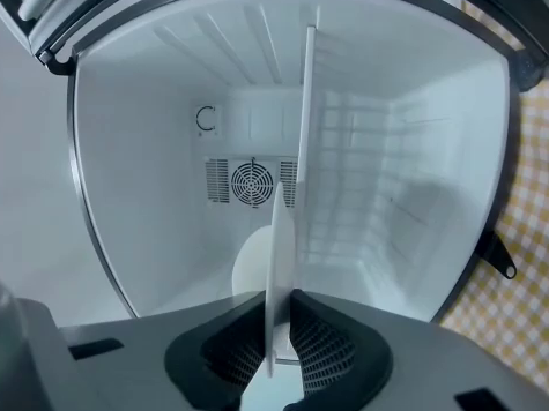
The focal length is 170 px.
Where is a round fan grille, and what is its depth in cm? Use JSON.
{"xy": [251, 179], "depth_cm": 31.9}
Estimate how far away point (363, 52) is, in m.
0.128
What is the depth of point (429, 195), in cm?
18.0
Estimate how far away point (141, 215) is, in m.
0.219
